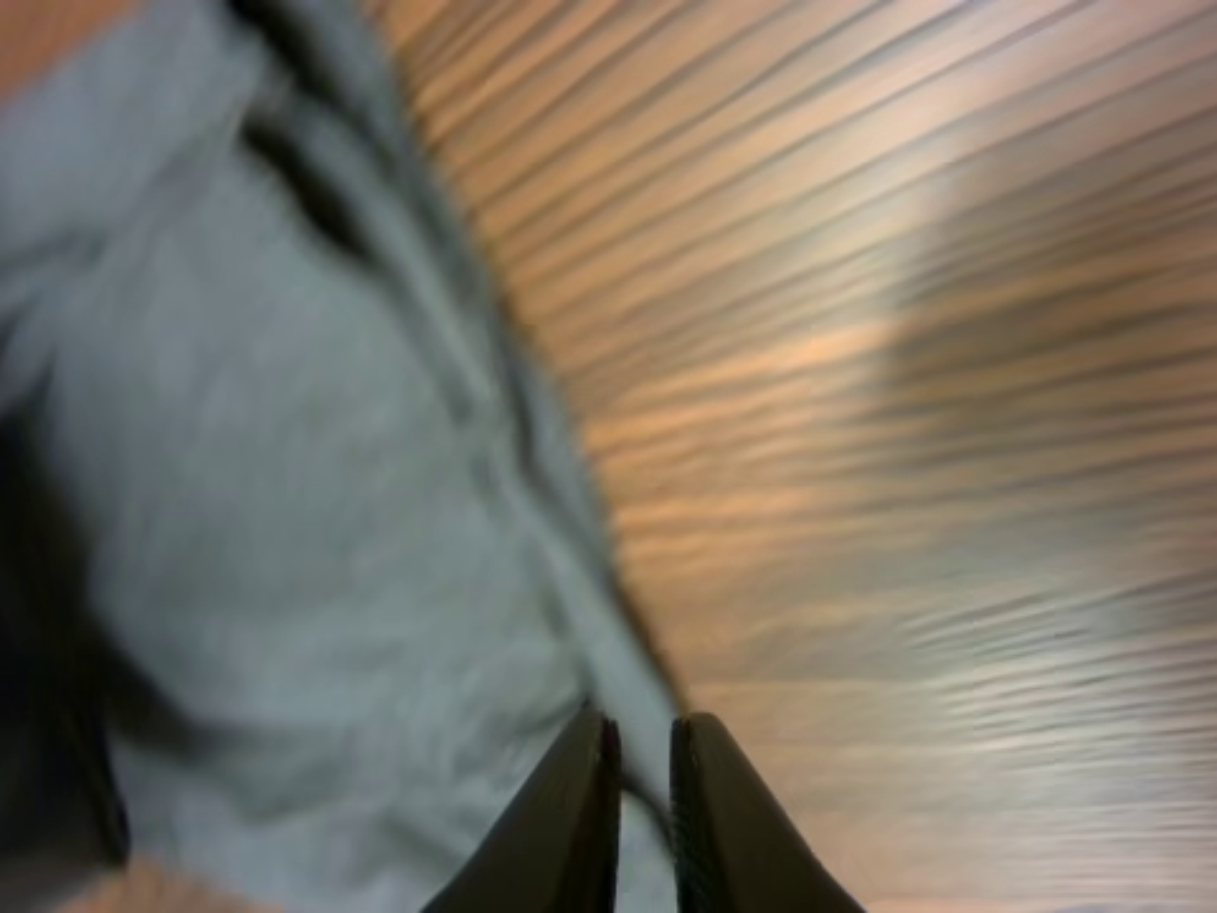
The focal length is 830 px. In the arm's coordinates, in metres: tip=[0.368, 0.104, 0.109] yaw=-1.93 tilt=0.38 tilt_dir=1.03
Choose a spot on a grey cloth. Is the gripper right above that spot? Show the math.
Grey cloth: at (178, 252)
Where the gripper would land: (824, 435)
Gap right in the image ≈ -0.208 m
Gap up in the image ≈ 0.034 m
Image right, in the arm's axes = (cos(yaw), sin(yaw)) = (cos(-1.93), sin(-1.93)) = (-0.352, -0.936)
Image up, in the arm's axes = (-sin(yaw), cos(yaw)) = (0.936, -0.352)
Move = gap right × image right + gap up × image up = -0.208 × (-0.352, -0.936) + 0.034 × (0.936, -0.352) = (0.105, 0.183) m
Goal = tip + move = (0.368, 0.104) + (0.105, 0.183) = (0.473, 0.287) m
Length of the move = √(0.105² + 0.183²) = 0.211 m
Lined up (within 0.02 m)? 0.211 ≥ 0.02, so no
